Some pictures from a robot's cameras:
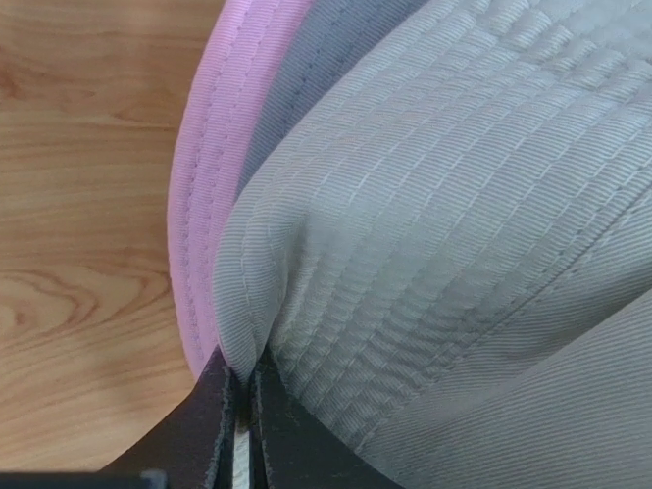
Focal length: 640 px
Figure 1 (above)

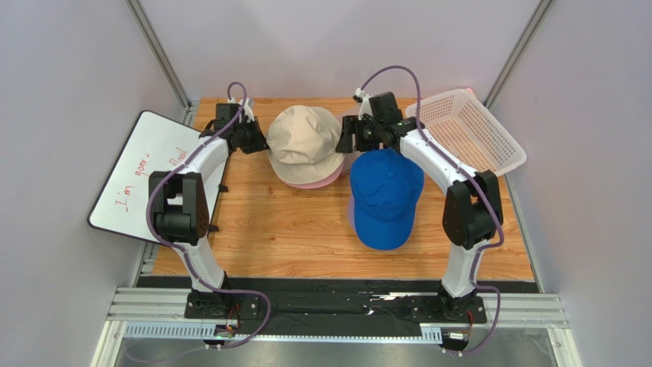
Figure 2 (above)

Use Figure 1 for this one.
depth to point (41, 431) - 21.7 centimetres
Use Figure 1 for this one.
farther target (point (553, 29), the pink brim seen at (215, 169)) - point (553, 29)
